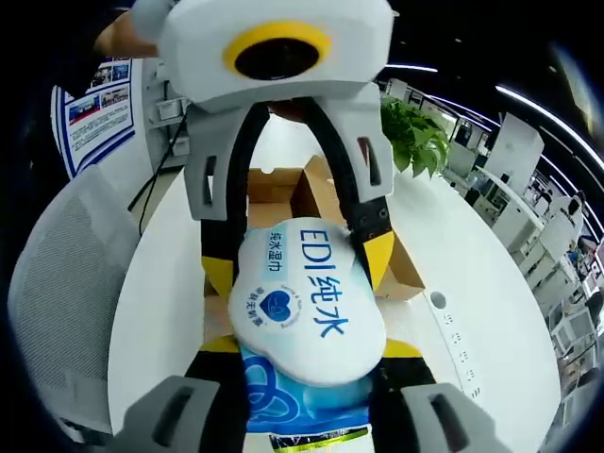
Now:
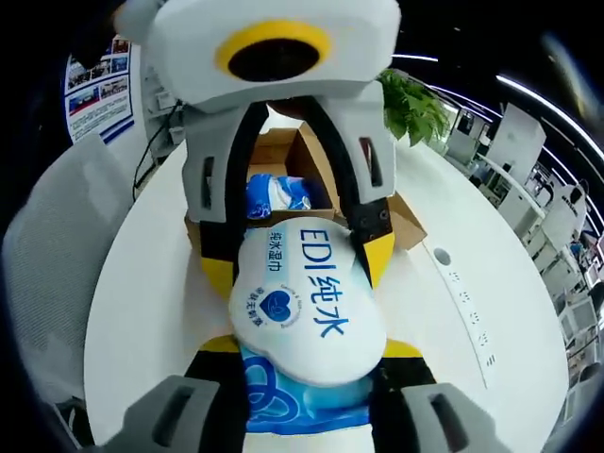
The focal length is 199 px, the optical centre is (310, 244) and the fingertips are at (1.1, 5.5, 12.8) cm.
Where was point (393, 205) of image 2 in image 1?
[393, 259]
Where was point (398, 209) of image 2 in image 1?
[398, 263]
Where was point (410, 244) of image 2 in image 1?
[409, 296]
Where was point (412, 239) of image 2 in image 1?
[411, 293]
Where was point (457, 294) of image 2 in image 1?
[449, 336]
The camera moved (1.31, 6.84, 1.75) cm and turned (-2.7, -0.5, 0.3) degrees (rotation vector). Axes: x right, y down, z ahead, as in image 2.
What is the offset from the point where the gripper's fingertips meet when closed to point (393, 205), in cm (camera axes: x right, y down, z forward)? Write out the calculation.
Match in image 1: (393, 259)
Lens distortion: too large to triangulate
Depth ≈ 32.3 cm
Right of the camera ≈ 14.5 cm
Down from the camera ≈ -6.8 cm
Offset = (right, down, depth) - fingertips = (14.5, -6.8, 32.3) - (1.1, 5.5, 12.8) = (13.4, -12.3, 19.5) cm
If I closed now, would that point be between the fingertips? no
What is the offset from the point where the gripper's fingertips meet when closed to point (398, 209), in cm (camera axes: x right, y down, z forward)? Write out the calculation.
Match in image 1: (398, 263)
Lens distortion: too large to triangulate
Depth ≈ 31.2 cm
Right of the camera ≈ 15.0 cm
Down from the camera ≈ -6.0 cm
Offset = (right, down, depth) - fingertips = (15.0, -6.0, 31.2) - (1.1, 5.5, 12.8) = (13.9, -11.5, 18.4) cm
If I closed now, would that point be between the fingertips? no
